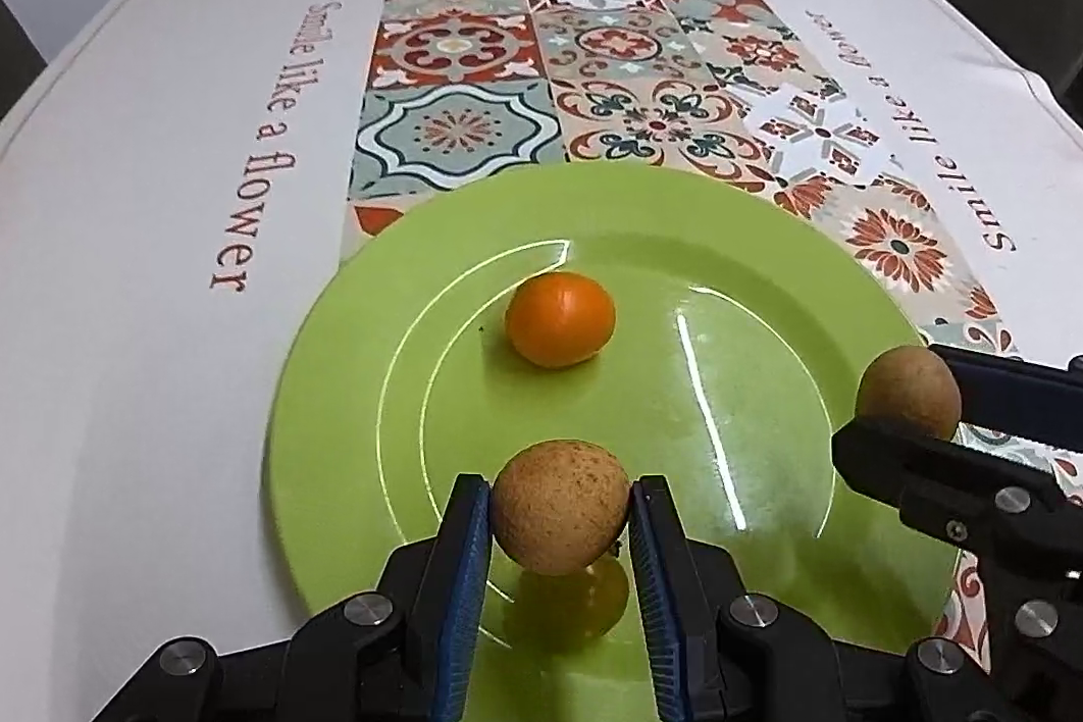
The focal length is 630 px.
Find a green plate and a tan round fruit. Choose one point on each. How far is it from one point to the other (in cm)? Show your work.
Green plate: pixel (722, 383), depth ≈ 20.6 cm
Tan round fruit: pixel (558, 495), depth ≈ 11.0 cm
Difference across the image ≈ 5.6 cm
Depth difference = 20.6 - 11.0 = 9.6 cm
Total distance = √(difference across the image² + depth difference²) = √(5.6² + 9.6²) = 11.1 cm
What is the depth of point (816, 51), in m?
0.386
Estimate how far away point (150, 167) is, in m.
0.268
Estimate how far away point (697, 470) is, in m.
0.187
